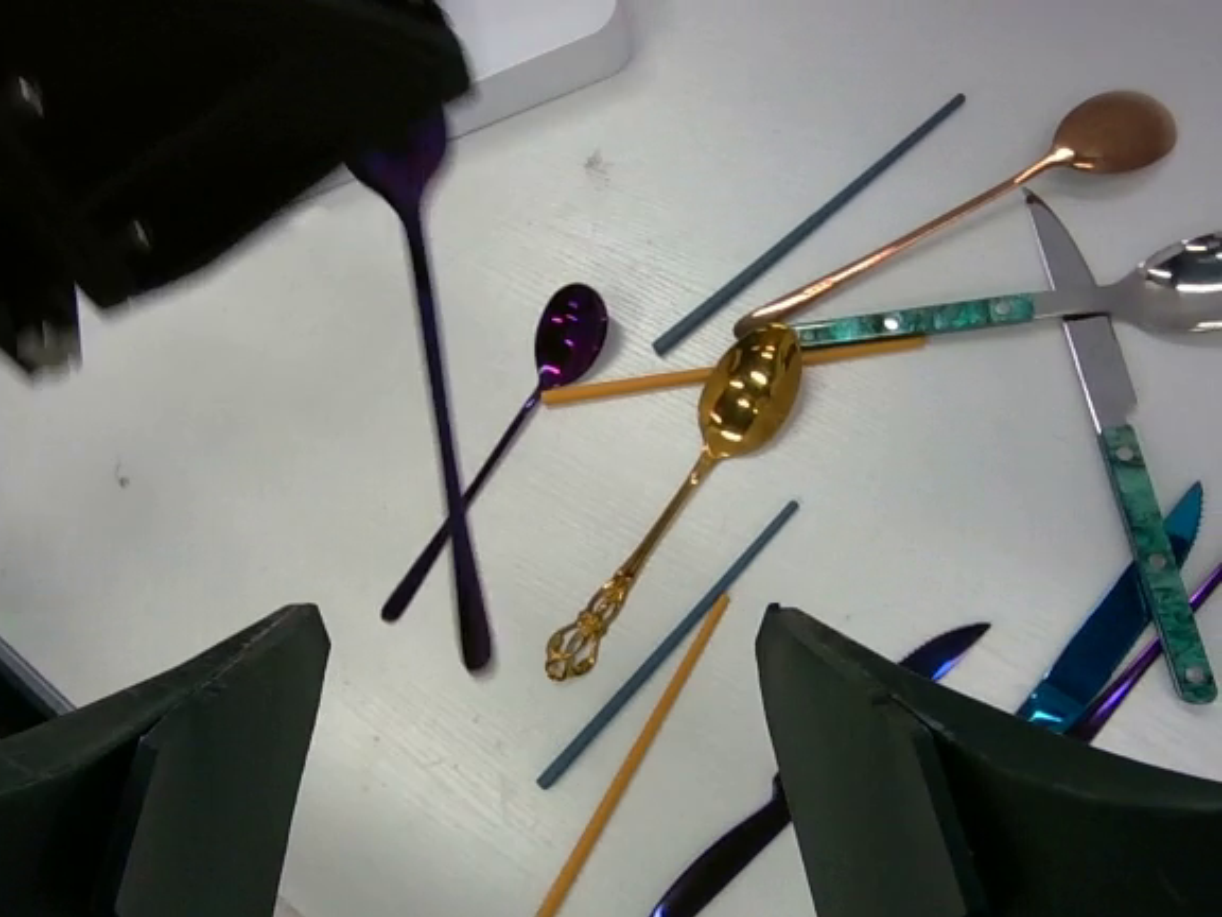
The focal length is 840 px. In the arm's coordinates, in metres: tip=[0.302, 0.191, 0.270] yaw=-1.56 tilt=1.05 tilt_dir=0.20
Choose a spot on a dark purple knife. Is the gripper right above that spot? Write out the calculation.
Dark purple knife: pixel (936, 656)
Going straight down, the gripper lands at: (722, 635)
Gap right in the image ≈ 0.093 m
Gap up in the image ≈ -0.010 m
Image right, in the arm's axes = (cos(yaw), sin(yaw)) = (cos(-1.56), sin(-1.56)) = (0.011, -1.000)
Image up, in the arm's axes = (-sin(yaw), cos(yaw)) = (1.000, 0.011)
Move = gap right * image right + gap up * image up = 0.093 * (0.011, -1.000) + (-0.010) * (1.000, 0.011) = (-0.009, -0.093) m
Target = tip + move = (0.302, 0.191) + (-0.009, -0.093) = (0.293, 0.098) m
Length of the move = sqrt((-0.009)^2 + (-0.093)^2) = 0.093 m
Lined up (within 0.02 m)? 0.093 >= 0.02, so no
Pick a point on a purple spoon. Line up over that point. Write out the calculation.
Purple spoon: pixel (573, 323)
Going straight down, the gripper lands at: (722, 635)
Gap right in the image ≈ -0.064 m
Gap up in the image ≈ 0.155 m
Image right, in the arm's axes = (cos(yaw), sin(yaw)) = (cos(-1.56), sin(-1.56)) = (0.011, -1.000)
Image up, in the arm's axes = (-sin(yaw), cos(yaw)) = (1.000, 0.011)
Move = gap right * image right + gap up * image up = -0.064 * (0.011, -1.000) + 0.155 * (1.000, 0.011) = (0.154, 0.066) m
Target = tip + move = (0.302, 0.191) + (0.154, 0.066) = (0.456, 0.257) m
Length of the move = sqrt(0.154^2 + 0.066^2) = 0.168 m
Lined up to begin with (within 0.02 m)? 0.168 >= 0.02, so no
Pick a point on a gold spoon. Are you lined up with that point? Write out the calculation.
Gold spoon: pixel (747, 393)
Going straight down, the gripper lands at: (722, 635)
Gap right in the image ≈ 0.019 m
Gap up in the image ≈ 0.110 m
Image right, in the arm's axes = (cos(yaw), sin(yaw)) = (cos(-1.56), sin(-1.56)) = (0.011, -1.000)
Image up, in the arm's axes = (-sin(yaw), cos(yaw)) = (1.000, 0.011)
Move = gap right * image right + gap up * image up = 0.019 * (0.011, -1.000) + 0.110 * (1.000, 0.011) = (0.110, -0.018) m
Target = tip + move = (0.302, 0.191) + (0.110, -0.018) = (0.412, 0.173) m
Length of the move = sqrt(0.110^2 + (-0.018)^2) = 0.111 m
Lined up (within 0.02 m)? 0.111 >= 0.02, so no
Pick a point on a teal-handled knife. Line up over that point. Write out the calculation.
Teal-handled knife: pixel (1110, 398)
Going straight down, the gripper lands at: (722, 635)
Gap right in the image ≈ 0.169 m
Gap up in the image ≈ 0.098 m
Image right, in the arm's axes = (cos(yaw), sin(yaw)) = (cos(-1.56), sin(-1.56)) = (0.011, -1.000)
Image up, in the arm's axes = (-sin(yaw), cos(yaw)) = (1.000, 0.011)
Move = gap right * image right + gap up * image up = 0.169 * (0.011, -1.000) + 0.098 * (1.000, 0.011) = (0.100, -0.168) m
Target = tip + move = (0.302, 0.191) + (0.100, -0.168) = (0.402, 0.023) m
Length of the move = sqrt(0.100^2 + (-0.168)^2) = 0.196 m
Lined up to begin with (within 0.02 m)? 0.196 >= 0.02, so no
